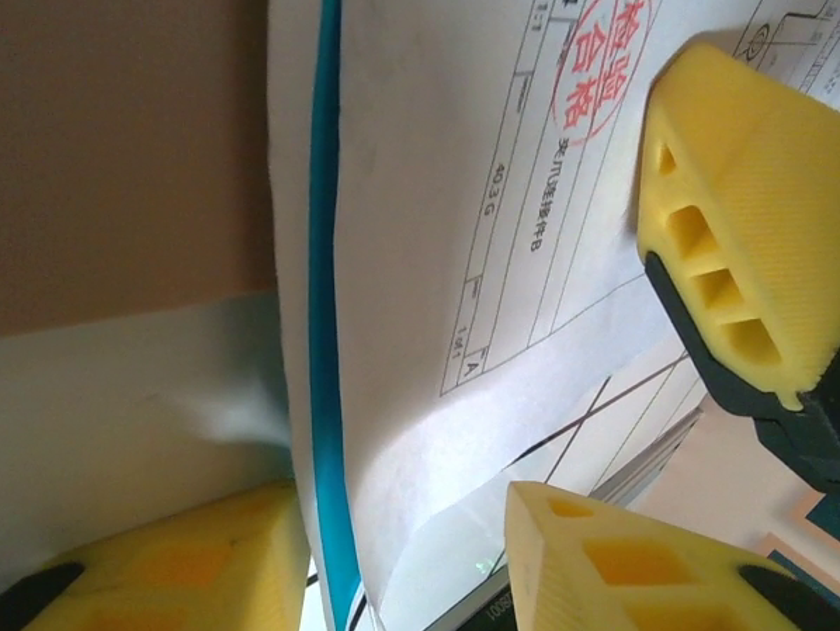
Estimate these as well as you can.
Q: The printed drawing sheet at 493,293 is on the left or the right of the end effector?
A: right
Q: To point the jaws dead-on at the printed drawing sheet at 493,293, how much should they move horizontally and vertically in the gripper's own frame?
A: 0.016 meters right, 0.028 meters up
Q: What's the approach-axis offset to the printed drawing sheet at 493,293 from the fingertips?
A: 0.026 meters
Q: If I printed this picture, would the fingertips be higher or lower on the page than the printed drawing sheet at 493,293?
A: lower
